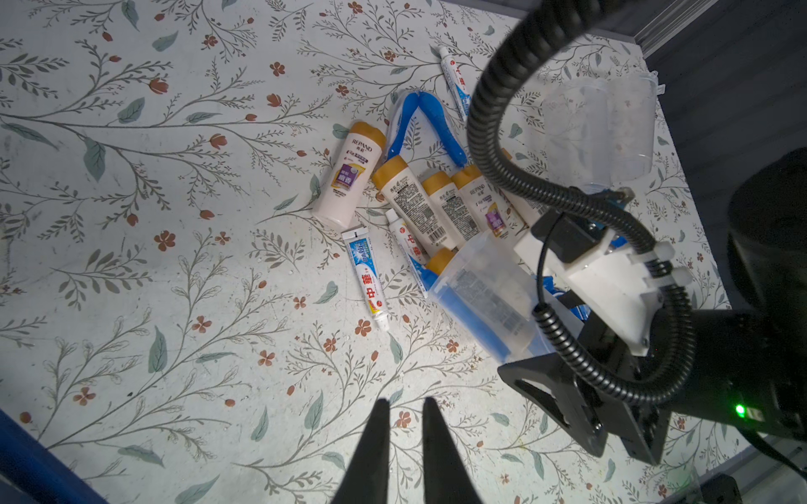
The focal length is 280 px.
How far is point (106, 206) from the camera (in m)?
0.246
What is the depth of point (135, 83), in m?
0.274
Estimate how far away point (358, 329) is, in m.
0.291
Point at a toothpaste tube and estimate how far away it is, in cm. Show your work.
Pixel: (357, 237)
Edges: (354, 229), (388, 331)
Span in the image = √((388 − 354)² + (331 − 229)²) = 108 px
Physical span ≈ 10.8 cm
Depth = focal length × physical span / span in the image = 280 × 10.8 / 108 = 28.0 cm
